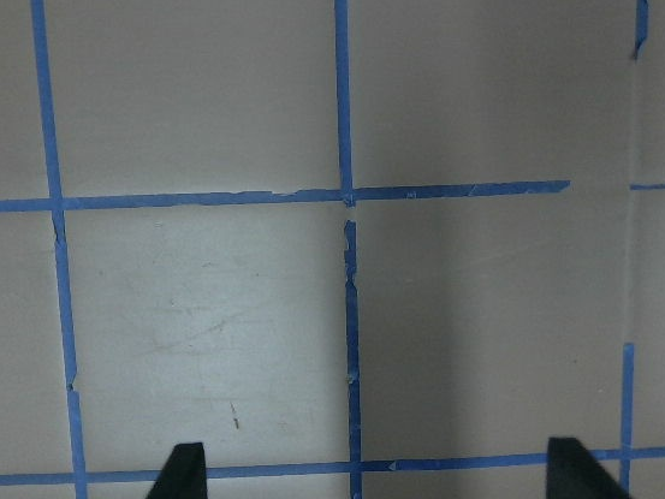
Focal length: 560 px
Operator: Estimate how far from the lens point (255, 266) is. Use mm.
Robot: 470 millimeters
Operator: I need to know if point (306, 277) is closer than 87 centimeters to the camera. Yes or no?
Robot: Yes
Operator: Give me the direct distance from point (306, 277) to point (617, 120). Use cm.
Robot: 29.0 centimeters
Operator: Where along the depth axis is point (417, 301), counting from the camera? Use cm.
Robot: 47.7 centimeters
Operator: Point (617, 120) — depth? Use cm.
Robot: 46.3 centimeters
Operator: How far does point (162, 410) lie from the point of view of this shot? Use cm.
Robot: 48.2 centimeters
